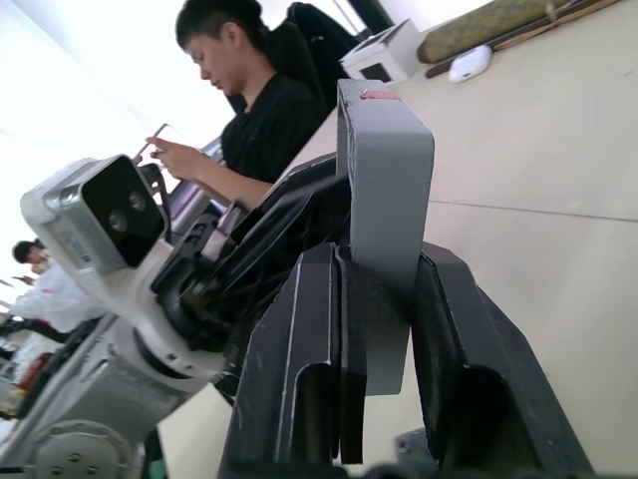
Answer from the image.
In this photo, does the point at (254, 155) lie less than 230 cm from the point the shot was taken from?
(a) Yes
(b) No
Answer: (a)
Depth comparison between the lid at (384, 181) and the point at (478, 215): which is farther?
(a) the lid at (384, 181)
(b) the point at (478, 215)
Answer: (b)
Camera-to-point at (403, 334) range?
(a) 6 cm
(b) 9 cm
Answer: (b)
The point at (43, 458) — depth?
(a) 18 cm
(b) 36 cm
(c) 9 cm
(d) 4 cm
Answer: (a)
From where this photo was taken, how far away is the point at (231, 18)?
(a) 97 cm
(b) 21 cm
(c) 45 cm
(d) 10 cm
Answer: (a)
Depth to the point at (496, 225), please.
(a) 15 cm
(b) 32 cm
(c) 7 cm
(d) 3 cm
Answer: (b)
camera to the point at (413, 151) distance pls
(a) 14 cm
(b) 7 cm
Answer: (b)
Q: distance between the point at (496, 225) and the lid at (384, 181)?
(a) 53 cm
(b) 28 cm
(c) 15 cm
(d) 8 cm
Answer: (b)
